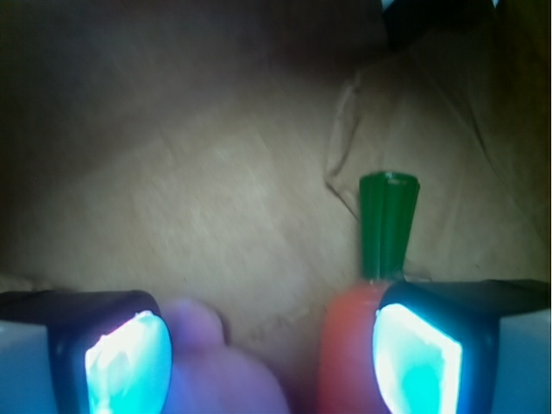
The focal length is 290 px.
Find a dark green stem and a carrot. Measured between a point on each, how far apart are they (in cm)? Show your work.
Dark green stem: pixel (388, 224), depth ≈ 9.1 cm
Carrot: pixel (350, 344), depth ≈ 8.6 cm
Difference across the image ≈ 3.9 cm
Depth difference = 9.1 - 8.6 = 0.5 cm
Distance = √(difference across the image² + depth difference²) = √(3.9² + 0.5²) = 3.9 cm
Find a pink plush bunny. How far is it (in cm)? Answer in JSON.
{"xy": [216, 362], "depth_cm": 8.5}
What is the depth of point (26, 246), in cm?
8.8
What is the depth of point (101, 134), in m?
0.092
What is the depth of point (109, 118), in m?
0.092
